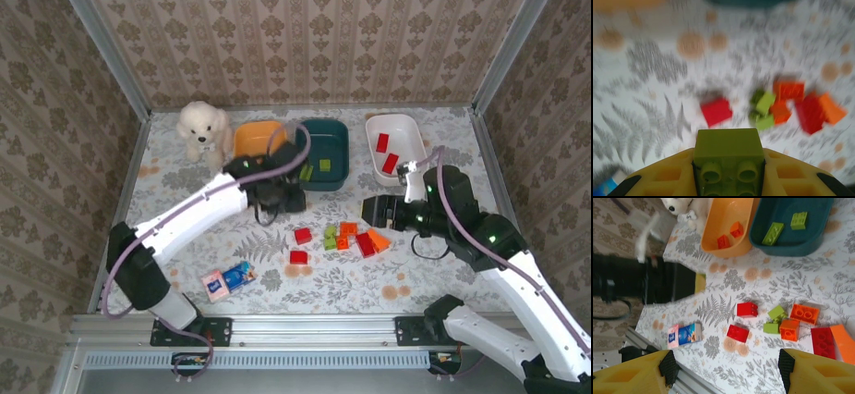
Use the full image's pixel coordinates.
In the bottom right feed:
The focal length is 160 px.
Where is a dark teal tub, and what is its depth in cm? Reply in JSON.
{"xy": [785, 210], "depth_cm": 42.6}
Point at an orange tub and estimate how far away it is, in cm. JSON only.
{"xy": [724, 214], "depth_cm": 55.5}
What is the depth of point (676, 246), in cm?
70.8
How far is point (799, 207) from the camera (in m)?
0.403
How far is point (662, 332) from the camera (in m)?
0.592
